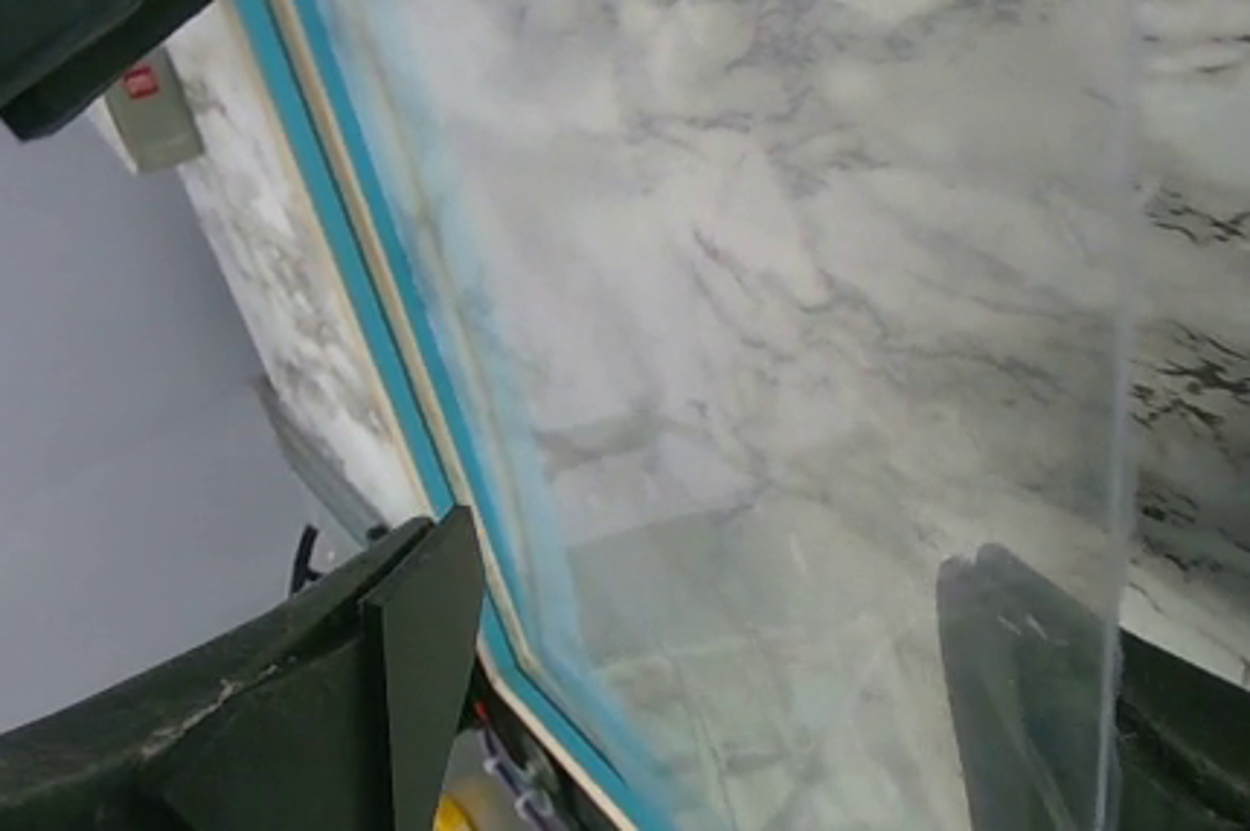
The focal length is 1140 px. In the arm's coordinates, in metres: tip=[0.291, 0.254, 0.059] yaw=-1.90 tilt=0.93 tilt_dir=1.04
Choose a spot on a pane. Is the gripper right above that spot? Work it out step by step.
Pane: at (731, 33)
Going straight down, the gripper lands at: (951, 428)
Gap right in the image ≈ -0.048 m
Gap up in the image ≈ 0.046 m
Image right, in the arm's axes = (cos(yaw), sin(yaw)) = (cos(-1.90), sin(-1.90)) = (-0.323, -0.946)
Image up, in the arm's axes = (-sin(yaw), cos(yaw)) = (0.946, -0.323)
Move = gap right × image right + gap up × image up = -0.048 × (-0.323, -0.946) + 0.046 × (0.946, -0.323) = (0.059, 0.031) m
New position = tip + move = (0.291, 0.254) + (0.059, 0.031) = (0.350, 0.285) m
Distance to move = √(0.059² + 0.031²) = 0.067 m
Lined up (within 0.02 m)? 0.067 ≥ 0.02, so no
